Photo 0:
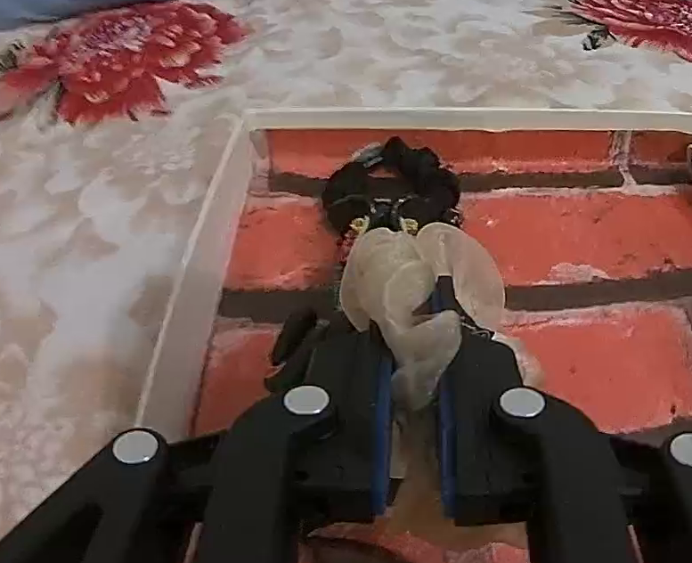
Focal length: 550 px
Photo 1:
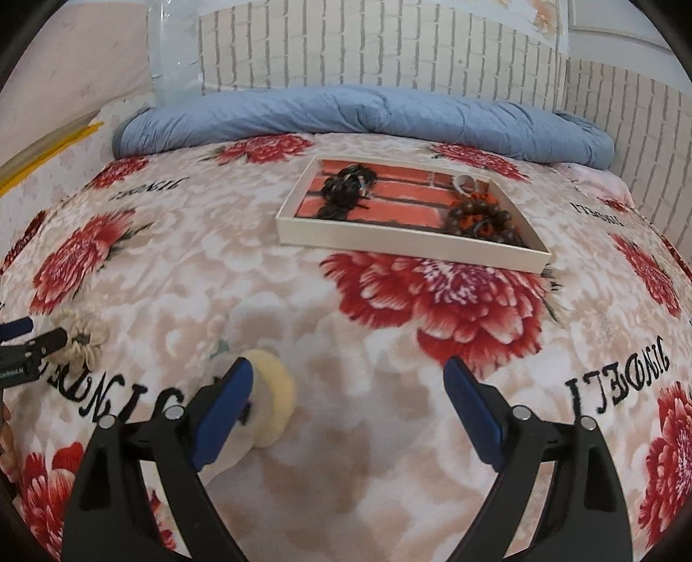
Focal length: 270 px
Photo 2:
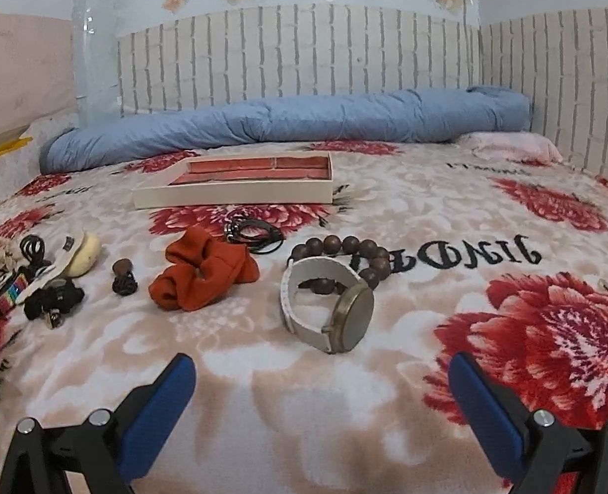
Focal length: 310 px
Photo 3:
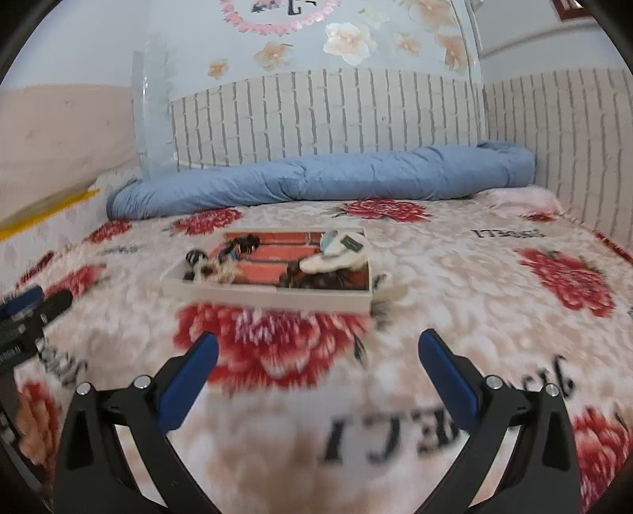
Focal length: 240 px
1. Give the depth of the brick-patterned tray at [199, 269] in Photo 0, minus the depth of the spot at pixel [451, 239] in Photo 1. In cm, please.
-4.9
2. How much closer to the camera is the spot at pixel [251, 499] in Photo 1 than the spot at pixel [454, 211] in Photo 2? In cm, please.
27.9
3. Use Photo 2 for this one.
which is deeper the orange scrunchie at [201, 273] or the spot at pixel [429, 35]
spot at pixel [429, 35]
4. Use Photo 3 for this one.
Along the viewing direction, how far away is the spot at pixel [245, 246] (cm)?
48.3
